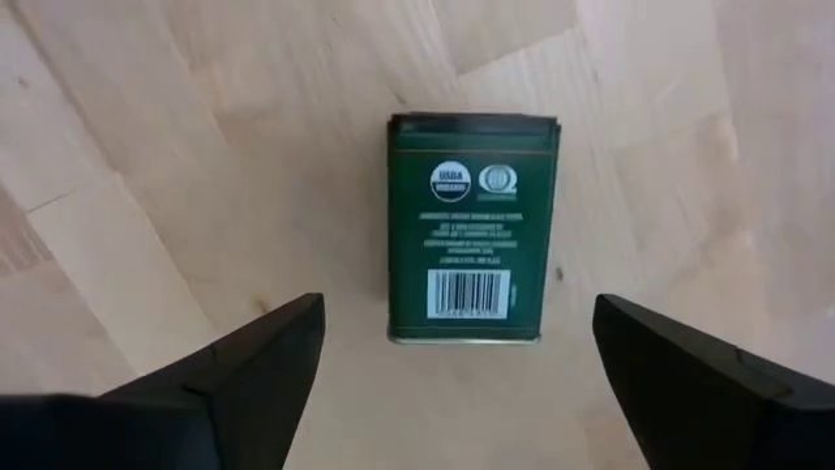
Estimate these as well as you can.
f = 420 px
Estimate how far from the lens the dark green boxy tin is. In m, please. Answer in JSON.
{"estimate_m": 0.136}
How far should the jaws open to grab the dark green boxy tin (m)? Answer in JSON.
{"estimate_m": 0.054}
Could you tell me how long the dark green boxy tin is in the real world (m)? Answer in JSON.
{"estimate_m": 0.079}
